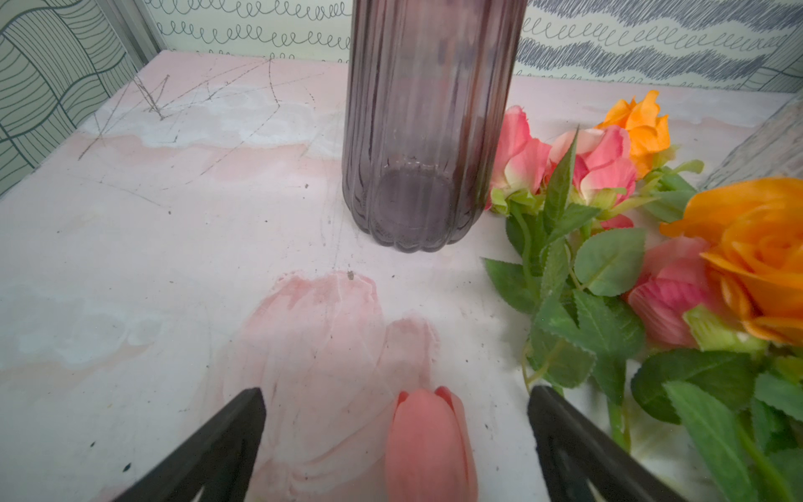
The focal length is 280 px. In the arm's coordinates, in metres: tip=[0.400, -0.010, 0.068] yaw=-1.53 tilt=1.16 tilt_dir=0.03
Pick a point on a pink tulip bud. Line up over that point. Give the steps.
Pink tulip bud: at (428, 443)
Where the gripper would land: (394, 420)
Offset right in the image ≈ 0.013 m
Offset up in the image ≈ -0.009 m
Image right, in the arm's axes = (cos(yaw), sin(yaw)) = (cos(-1.53), sin(-1.53)) = (0.041, -0.999)
Image up, in the arm's axes = (-sin(yaw), cos(yaw)) = (0.999, 0.041)
Move = offset right × image right + offset up × image up = 0.013 × (0.041, -0.999) + (-0.009) × (0.999, 0.041) = (-0.008, -0.013) m
Target = tip + move = (0.400, -0.010) + (-0.008, -0.013) = (0.392, -0.023) m
Length of the move = √((-0.008)² + (-0.013)²) = 0.015 m
Lined up to begin with (within 0.02 m)? 0.015 < 0.02, so yes
